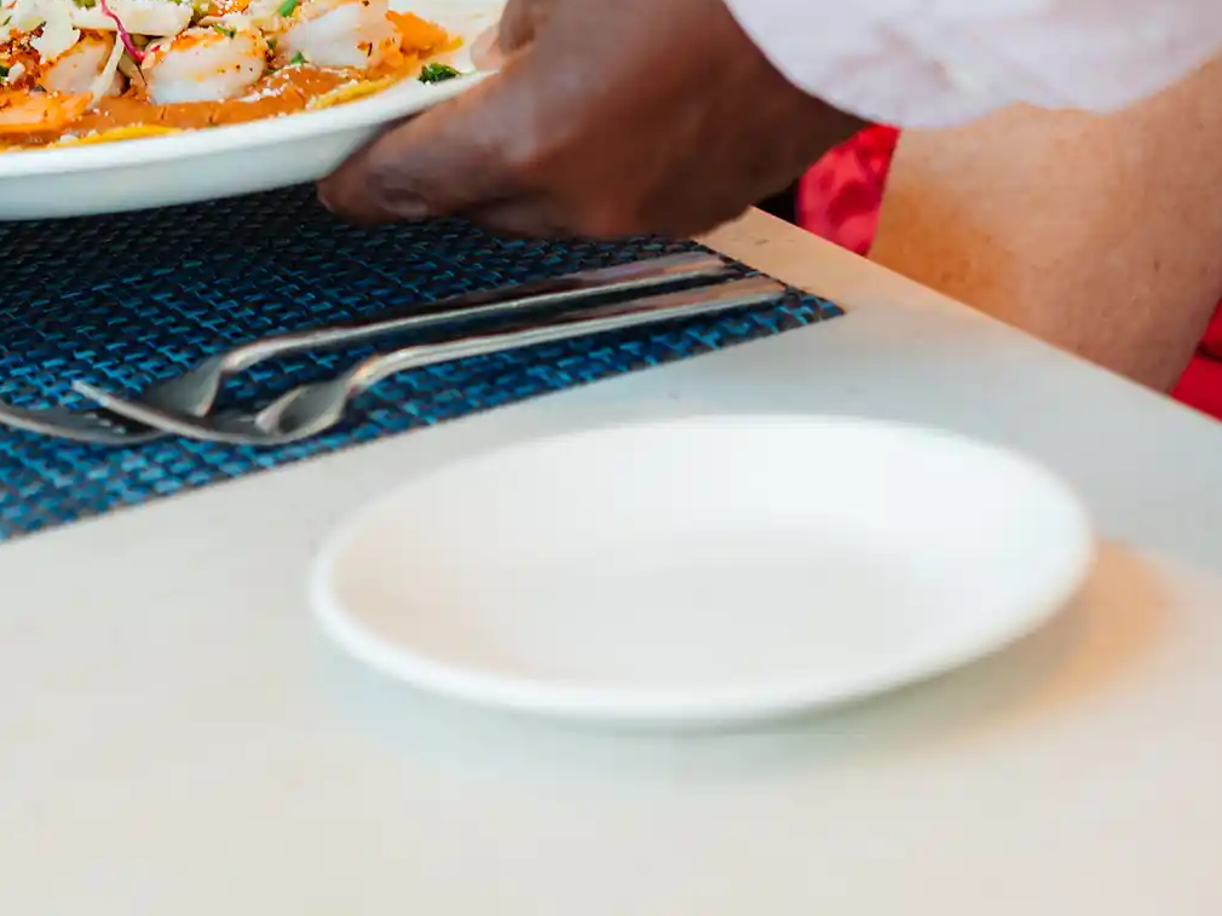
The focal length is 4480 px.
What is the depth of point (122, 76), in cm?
114.2
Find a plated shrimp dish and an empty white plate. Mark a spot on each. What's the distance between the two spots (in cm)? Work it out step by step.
Plated shrimp dish: at (178, 22), depth ≈ 114.5 cm
Empty white plate: at (704, 569), depth ≈ 94.5 cm
Offset across the image ≈ 17.7 cm
Depth offset = 114.5 − 94.5 = 20.0 cm
Distance = √(offset across the image² + depth offset²) = √(17.7² + 20.0²) = 26.7 cm
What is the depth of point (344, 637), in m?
0.903
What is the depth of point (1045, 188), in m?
1.250
